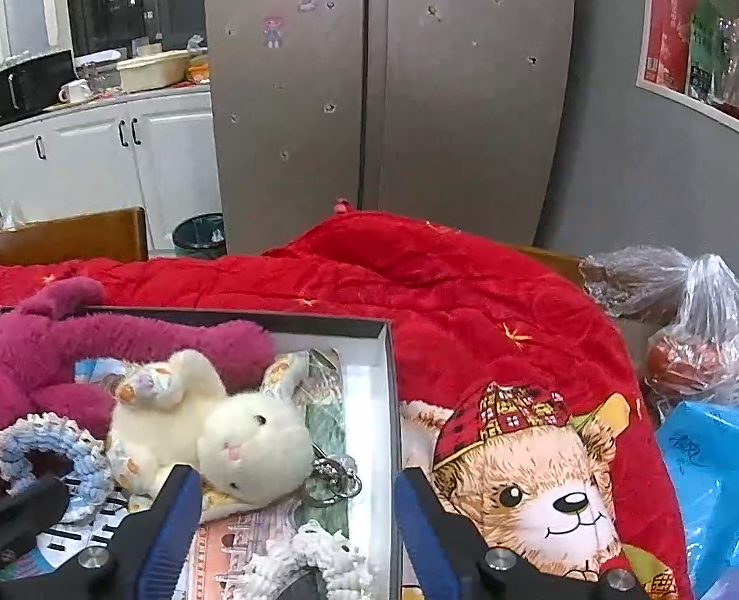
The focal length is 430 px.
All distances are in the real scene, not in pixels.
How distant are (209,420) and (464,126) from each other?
1.02m

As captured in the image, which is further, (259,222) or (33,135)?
(33,135)

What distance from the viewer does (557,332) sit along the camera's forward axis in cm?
34.2

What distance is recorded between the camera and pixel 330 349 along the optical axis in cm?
27.9

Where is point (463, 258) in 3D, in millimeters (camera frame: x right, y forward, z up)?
(85, 385, 38)

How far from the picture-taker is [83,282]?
0.27m

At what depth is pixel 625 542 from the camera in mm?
180

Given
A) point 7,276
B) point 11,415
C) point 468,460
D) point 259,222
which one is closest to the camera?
point 11,415

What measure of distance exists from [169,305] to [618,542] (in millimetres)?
361

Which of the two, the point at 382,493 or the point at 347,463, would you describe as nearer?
the point at 382,493

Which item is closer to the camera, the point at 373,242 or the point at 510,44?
the point at 373,242

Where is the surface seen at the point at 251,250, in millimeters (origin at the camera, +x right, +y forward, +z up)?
(-346, 1247, 153)

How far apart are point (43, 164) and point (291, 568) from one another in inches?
77.93

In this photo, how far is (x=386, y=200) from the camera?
114.6 cm

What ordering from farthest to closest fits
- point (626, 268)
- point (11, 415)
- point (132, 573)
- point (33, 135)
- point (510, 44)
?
point (33, 135)
point (510, 44)
point (626, 268)
point (11, 415)
point (132, 573)

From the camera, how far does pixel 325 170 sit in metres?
1.10

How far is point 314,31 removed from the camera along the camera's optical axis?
2.906 feet

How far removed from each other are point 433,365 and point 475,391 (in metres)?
0.04

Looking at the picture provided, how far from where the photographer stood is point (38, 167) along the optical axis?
141.3 cm

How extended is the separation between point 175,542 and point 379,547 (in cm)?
12.2

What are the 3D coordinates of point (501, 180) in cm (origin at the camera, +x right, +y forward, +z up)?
(36.0, 109.6, 32.4)

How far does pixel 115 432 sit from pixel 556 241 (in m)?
1.21

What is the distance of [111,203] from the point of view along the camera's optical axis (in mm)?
1559
